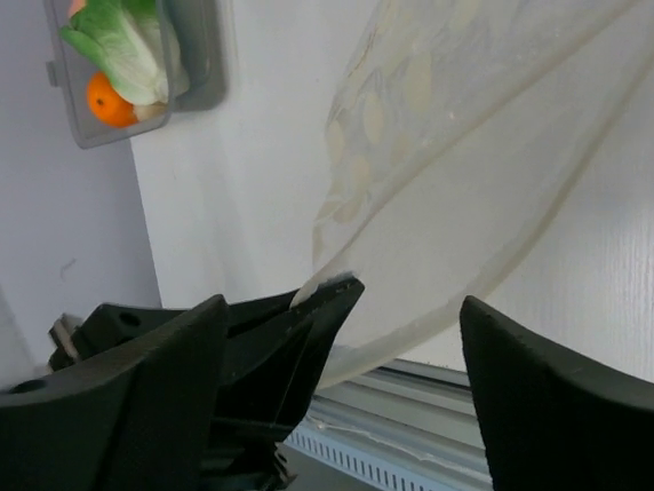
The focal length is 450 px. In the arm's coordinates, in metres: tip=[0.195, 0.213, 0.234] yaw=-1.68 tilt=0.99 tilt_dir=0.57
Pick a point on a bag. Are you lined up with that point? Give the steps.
Bag: pixel (453, 149)
Where the gripper would land if it went straight down: (576, 246)
Error right in the image ≈ -0.093 m
Error up in the image ≈ 0.069 m
Image right, in the arm's axes = (cos(yaw), sin(yaw)) = (cos(-1.68), sin(-1.68)) = (-0.109, -0.994)
Image up, in the arm's axes = (-sin(yaw), cos(yaw)) = (0.994, -0.109)
Move = error right × image right + error up × image up = -0.093 × (-0.109, -0.994) + 0.069 × (0.994, -0.109) = (0.079, 0.085) m
New position = tip + move = (0.195, 0.213) + (0.079, 0.085) = (0.274, 0.298) m
Length of the move = √(0.079² + 0.085²) = 0.116 m
Lined up (within 0.02 m)? 0.116 ≥ 0.02, so no
